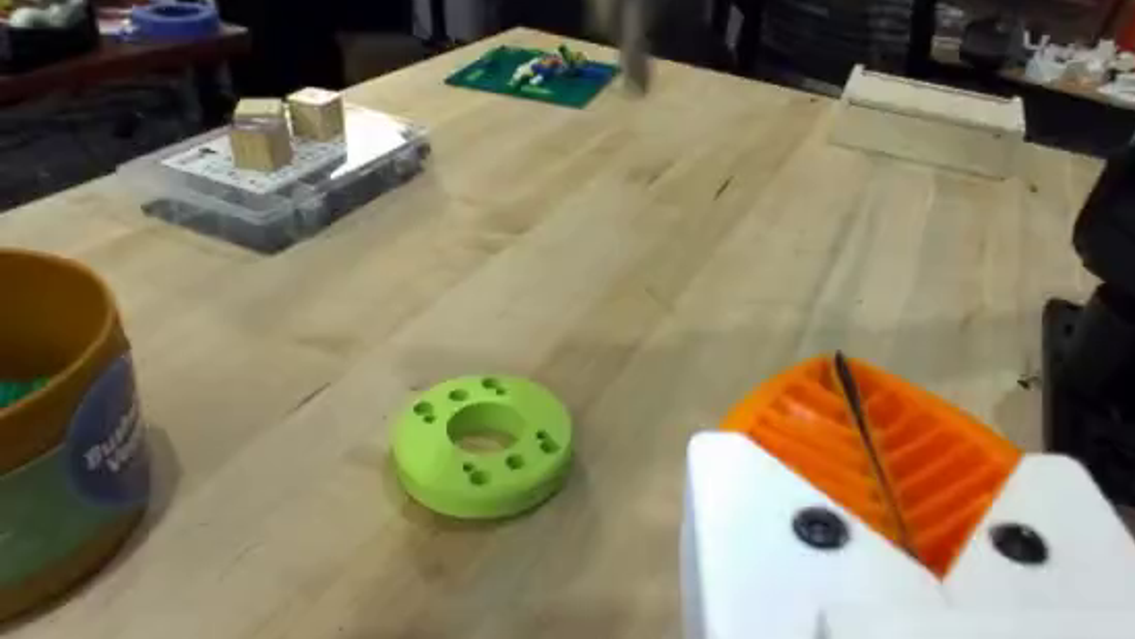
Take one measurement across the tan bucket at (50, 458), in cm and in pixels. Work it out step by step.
Actual size ≈ 13.4 cm
Edge pixels: (75, 263), (75, 586)
Size in pixels = 586 − 263 = 323 px
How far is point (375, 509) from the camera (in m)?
0.354
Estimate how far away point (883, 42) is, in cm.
204.8
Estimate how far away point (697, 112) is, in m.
0.843
